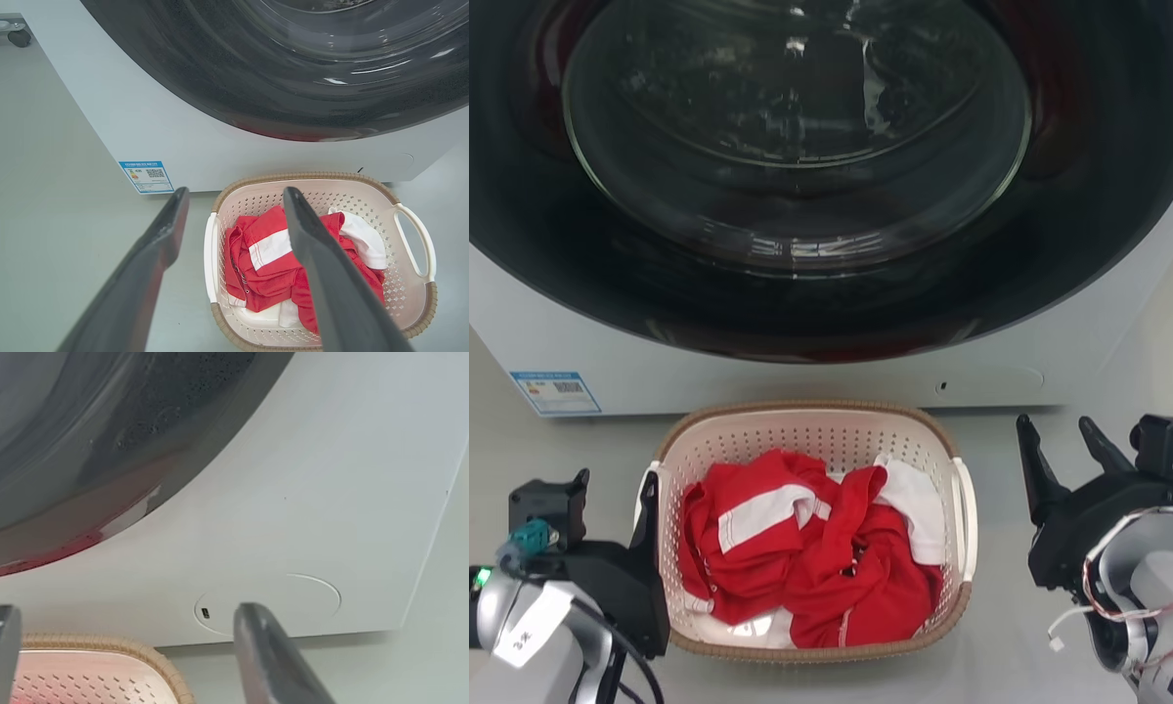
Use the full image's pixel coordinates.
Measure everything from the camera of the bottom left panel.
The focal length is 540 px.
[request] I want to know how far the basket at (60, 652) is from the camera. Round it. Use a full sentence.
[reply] The depth of the basket at (60, 652) is 0.35 m.
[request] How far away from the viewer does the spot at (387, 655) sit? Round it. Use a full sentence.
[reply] The distance from the camera to the spot at (387, 655) is 0.50 m.
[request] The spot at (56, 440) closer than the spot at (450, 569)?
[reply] yep
